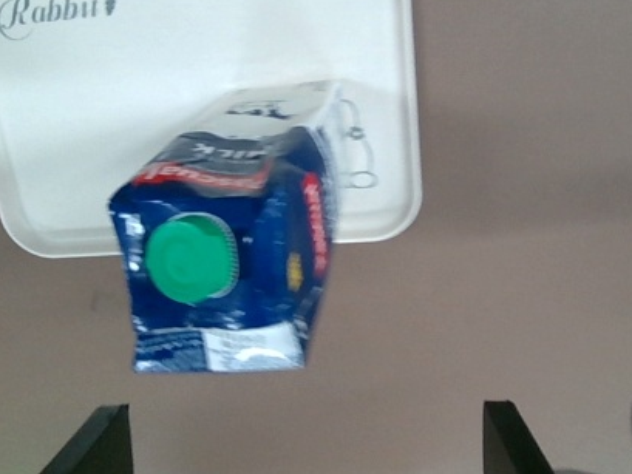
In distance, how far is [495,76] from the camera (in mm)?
373

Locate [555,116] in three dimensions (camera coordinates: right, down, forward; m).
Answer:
(0.156, -0.079, 0.377)

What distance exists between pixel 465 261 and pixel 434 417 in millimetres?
140

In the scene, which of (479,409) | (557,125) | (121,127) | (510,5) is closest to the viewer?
(510,5)

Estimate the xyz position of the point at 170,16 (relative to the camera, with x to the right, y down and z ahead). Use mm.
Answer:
(-92, -141, 376)

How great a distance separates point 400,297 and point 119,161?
0.223 metres

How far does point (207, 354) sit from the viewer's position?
0.751 feet

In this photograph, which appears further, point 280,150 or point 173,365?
point 280,150

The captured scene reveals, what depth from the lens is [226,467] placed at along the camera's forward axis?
532 millimetres

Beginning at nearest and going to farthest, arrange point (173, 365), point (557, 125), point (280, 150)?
point (173, 365)
point (280, 150)
point (557, 125)

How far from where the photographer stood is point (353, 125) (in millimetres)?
389

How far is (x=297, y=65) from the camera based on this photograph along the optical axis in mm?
378

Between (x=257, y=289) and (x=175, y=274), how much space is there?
2.9 cm

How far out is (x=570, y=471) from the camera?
0.487 m

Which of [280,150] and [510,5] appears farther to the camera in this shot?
[510,5]

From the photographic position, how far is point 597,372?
449mm

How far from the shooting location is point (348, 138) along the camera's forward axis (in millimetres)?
393

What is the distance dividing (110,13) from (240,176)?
220 millimetres

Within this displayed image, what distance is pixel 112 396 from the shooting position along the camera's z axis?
512mm

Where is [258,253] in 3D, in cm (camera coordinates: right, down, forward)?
(-2.0, 0.6, 21.3)

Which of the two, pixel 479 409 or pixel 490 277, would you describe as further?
pixel 479 409

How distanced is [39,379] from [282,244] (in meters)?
0.383

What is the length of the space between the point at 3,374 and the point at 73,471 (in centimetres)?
44.7
